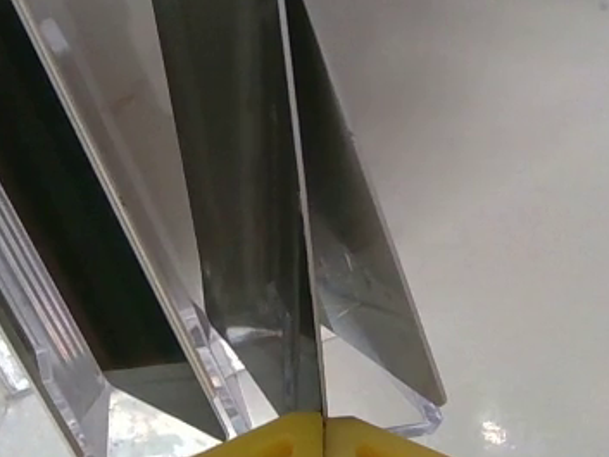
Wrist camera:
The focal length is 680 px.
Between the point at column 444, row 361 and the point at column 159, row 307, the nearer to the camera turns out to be the point at column 159, row 307.
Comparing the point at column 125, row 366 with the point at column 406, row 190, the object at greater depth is the point at column 406, row 190.
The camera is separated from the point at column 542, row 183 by 156 millimeters.
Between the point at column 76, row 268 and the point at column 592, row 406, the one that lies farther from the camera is the point at column 592, row 406.
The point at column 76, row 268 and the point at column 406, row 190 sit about 77 millimeters from each other.
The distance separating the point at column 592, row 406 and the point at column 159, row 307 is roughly 121 millimeters.
